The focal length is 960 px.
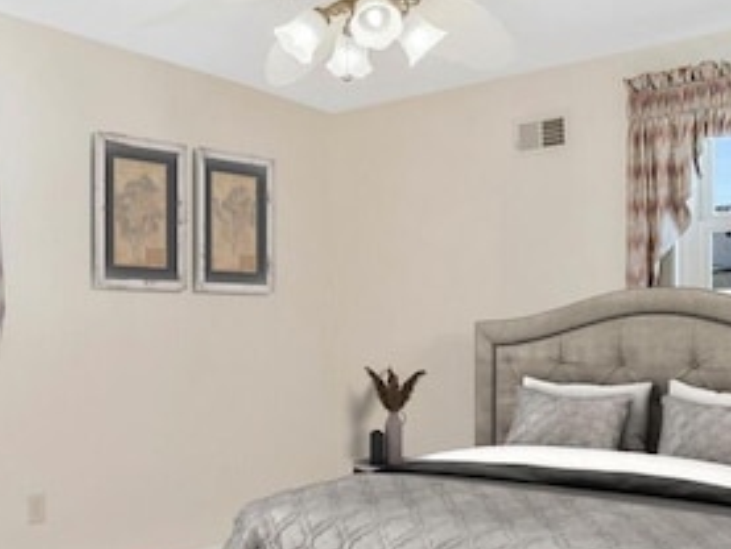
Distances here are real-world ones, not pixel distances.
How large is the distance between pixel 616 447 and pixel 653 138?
1.40 m

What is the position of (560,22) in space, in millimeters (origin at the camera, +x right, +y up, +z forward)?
(803, 1050, 4265)

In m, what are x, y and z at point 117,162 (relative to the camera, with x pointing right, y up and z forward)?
(-1.13, 0.51, 4.31)

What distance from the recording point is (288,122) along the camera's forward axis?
5.31 m

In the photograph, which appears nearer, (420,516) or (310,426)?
(420,516)

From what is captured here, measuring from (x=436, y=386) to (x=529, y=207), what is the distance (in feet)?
3.40

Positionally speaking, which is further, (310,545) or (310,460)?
(310,460)

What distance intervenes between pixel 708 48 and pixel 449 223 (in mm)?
1423

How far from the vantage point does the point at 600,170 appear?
464 cm

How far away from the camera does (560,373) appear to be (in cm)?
448

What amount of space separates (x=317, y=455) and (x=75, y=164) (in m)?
2.18

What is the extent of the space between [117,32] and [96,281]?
1.08m

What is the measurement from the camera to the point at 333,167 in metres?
5.59

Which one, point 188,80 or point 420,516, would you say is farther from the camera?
point 188,80

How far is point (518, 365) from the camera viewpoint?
464 cm

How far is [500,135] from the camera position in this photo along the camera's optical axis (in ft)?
16.3

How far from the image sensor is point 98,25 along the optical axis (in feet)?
13.4

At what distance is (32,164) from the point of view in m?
3.95

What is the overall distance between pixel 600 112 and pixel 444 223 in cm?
94

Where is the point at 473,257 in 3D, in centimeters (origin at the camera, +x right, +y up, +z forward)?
(53, 8, 502)

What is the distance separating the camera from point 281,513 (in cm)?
308

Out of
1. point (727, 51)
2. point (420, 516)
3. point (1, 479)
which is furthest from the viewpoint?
point (727, 51)

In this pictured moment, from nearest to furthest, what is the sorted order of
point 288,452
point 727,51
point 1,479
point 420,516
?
point 420,516 → point 1,479 → point 727,51 → point 288,452
